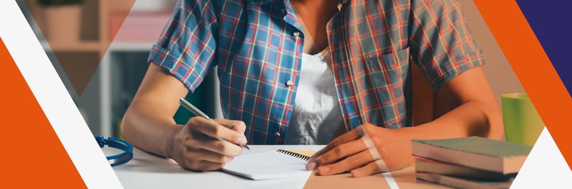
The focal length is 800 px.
1. Judging by depth only, is the green mug nearer to the viewer than the point at 190,70?
(A) Yes
(B) No
(A) Yes
2. Looking at this photo, what's the depth of the spiral notebook?
(A) 0.17 m
(B) 0.63 m
(C) 0.33 m
(D) 1.21 m
(D) 1.21 m
3. From the green mug at 520,119, how far is the spiral notebook at 269,165?
(A) 0.40 m
(B) 0.82 m
(A) 0.40 m
